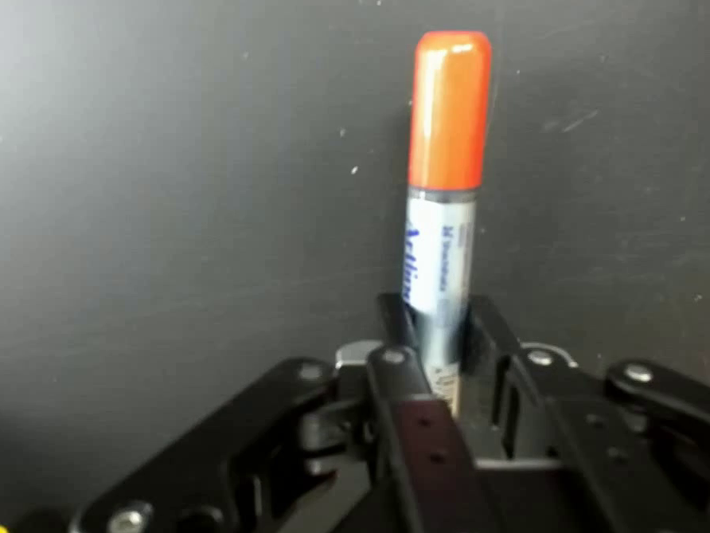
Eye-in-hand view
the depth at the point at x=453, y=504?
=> 77 millimeters
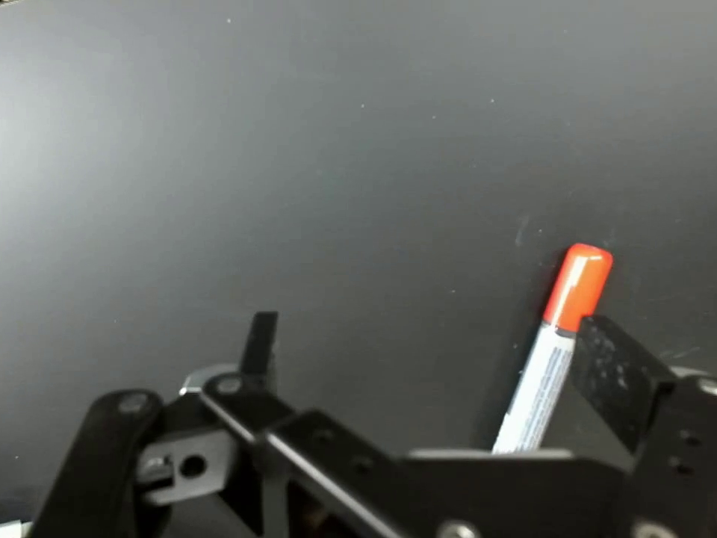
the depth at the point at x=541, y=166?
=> 244 millimeters
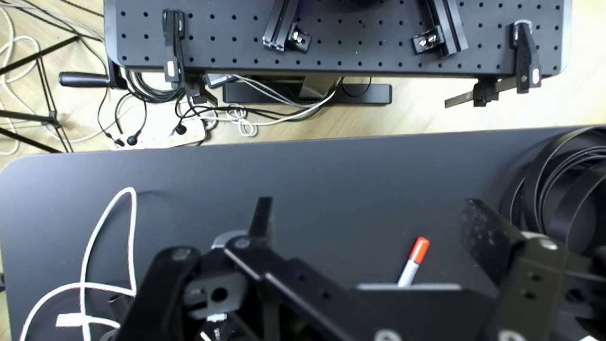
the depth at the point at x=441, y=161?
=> 530 millimeters
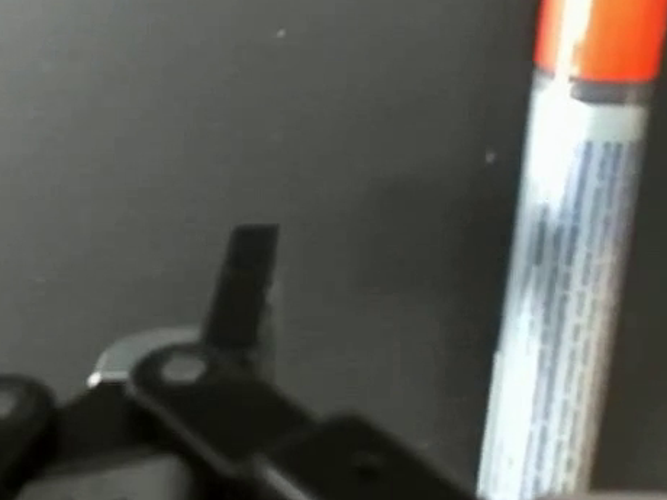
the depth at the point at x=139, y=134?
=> 177 millimeters
